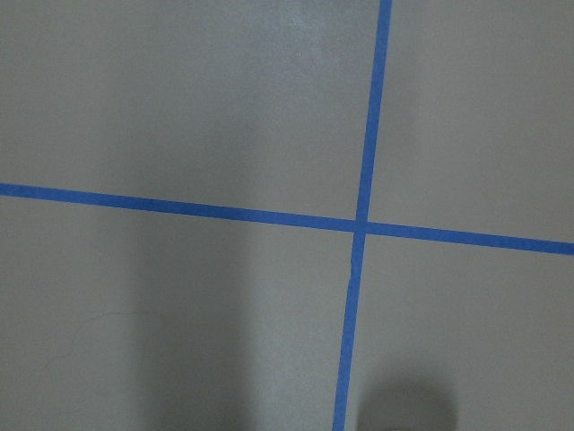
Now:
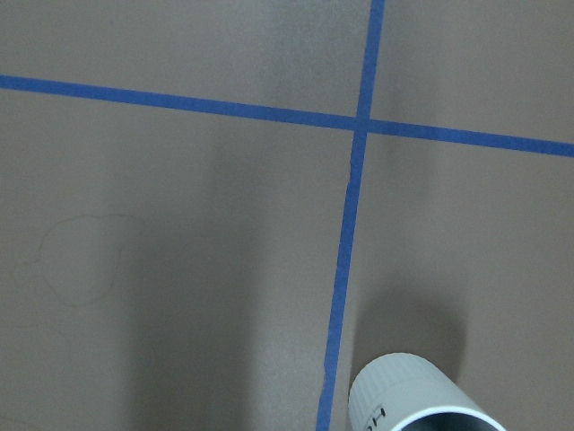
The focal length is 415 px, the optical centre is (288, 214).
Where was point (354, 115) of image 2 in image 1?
[353, 218]
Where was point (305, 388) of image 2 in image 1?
out of view
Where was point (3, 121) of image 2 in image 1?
[35, 229]
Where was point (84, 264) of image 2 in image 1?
[112, 356]
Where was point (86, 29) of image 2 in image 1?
[109, 144]
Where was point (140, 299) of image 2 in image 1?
[163, 387]
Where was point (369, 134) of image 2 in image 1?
[367, 235]
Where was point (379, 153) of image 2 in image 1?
[377, 252]
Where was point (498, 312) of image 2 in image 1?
[486, 392]
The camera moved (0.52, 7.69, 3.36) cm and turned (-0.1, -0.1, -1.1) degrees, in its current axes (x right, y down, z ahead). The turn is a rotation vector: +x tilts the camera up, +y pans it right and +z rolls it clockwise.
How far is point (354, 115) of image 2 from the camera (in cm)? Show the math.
Same point in image 1: (353, 218)
Lens distortion: small
With the camera's turn undone = (353, 218) rotated by (0.1, 0.1, 1.1) degrees = (354, 219)
Shift in y = 219 - 115 = 104 px
Pixels from centre = 219 - 214 = 5 px
Depth = (focal length * move down - pixels from centre * move ahead) / shift = (415 * 7.69 - 5 * 3.36) / 104 = (3191.35 - 16.8) / 104 = 3174.55 / 104 = 30.5 cm
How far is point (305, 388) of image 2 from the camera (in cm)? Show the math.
Same point in image 1: out of view, so can't triangulate
Depth: about 31.0 cm
